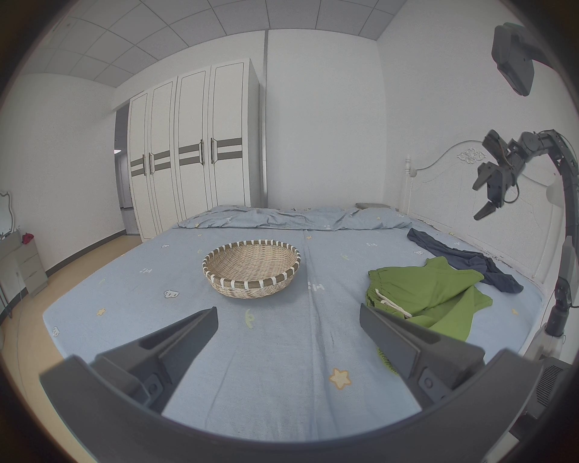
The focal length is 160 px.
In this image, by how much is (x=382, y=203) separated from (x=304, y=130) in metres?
1.393

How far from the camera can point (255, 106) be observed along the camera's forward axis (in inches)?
54.64

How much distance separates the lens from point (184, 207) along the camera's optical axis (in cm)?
142.6

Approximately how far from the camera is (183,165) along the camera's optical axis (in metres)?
1.283

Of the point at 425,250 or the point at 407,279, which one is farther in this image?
the point at 425,250

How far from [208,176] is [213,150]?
0.246 meters

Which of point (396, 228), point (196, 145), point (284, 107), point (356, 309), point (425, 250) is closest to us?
point (356, 309)

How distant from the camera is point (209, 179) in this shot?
4.399 feet

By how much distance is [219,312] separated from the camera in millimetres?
321

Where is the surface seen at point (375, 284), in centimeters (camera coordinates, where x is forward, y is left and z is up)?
(37.1, -22.8, -13.8)

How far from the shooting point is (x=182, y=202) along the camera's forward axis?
4.611 ft

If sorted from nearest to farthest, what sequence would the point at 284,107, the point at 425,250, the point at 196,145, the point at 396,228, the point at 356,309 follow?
the point at 356,309 < the point at 425,250 < the point at 396,228 < the point at 196,145 < the point at 284,107

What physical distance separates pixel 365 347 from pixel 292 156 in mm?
1889

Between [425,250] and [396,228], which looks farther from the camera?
[396,228]

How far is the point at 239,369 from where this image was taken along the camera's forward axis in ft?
0.654

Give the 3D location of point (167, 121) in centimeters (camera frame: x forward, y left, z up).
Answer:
(112.4, 124.2, 112.1)

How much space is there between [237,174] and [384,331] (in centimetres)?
148.9

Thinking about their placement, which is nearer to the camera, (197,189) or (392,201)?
(197,189)

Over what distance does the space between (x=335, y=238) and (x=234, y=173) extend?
1.086 meters

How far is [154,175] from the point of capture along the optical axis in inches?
51.24

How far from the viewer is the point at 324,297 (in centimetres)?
37.5

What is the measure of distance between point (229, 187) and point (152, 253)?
3.092 feet

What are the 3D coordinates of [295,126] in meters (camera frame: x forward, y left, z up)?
(1.643, -0.073, 1.249)
